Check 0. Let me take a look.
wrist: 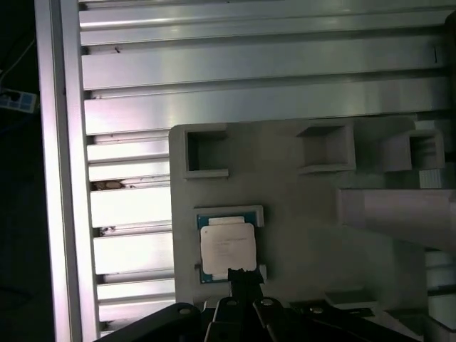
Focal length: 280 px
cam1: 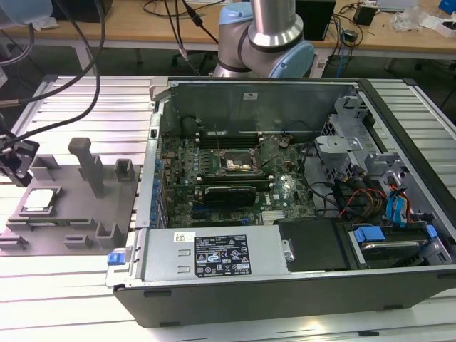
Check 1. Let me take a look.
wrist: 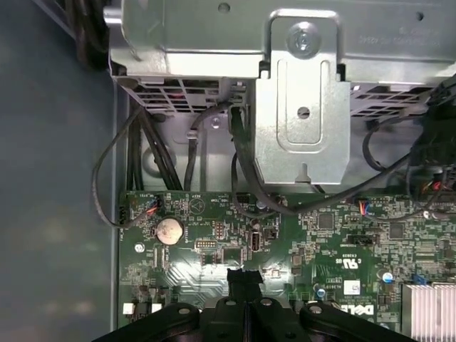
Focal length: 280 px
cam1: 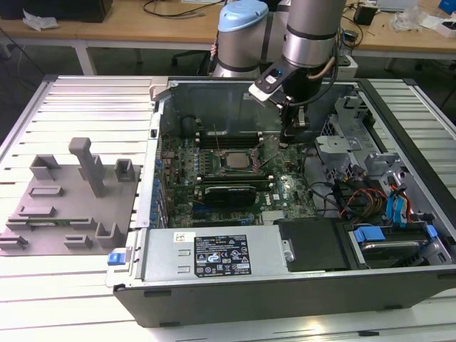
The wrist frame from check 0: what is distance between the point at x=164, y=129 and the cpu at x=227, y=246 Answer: Straight line: 4 in.
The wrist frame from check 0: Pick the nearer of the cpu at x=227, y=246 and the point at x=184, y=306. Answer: That would be the point at x=184, y=306.
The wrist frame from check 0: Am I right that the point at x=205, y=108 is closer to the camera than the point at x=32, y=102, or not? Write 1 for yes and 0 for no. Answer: 1
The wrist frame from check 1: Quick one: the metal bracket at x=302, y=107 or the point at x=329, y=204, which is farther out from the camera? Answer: Looks like the point at x=329, y=204.
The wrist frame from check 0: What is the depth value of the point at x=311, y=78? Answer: About 10 in.
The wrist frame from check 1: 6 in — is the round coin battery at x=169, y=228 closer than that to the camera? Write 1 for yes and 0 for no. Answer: 0
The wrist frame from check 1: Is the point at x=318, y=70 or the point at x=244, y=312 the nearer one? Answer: Pretty sure it's the point at x=244, y=312.
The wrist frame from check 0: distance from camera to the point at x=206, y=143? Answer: Depth: 9 in.
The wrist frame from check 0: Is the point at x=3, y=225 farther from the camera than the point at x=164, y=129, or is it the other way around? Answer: I think the point at x=3, y=225.
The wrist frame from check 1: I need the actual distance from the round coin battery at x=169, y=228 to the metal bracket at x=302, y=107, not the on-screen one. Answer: ~5 in
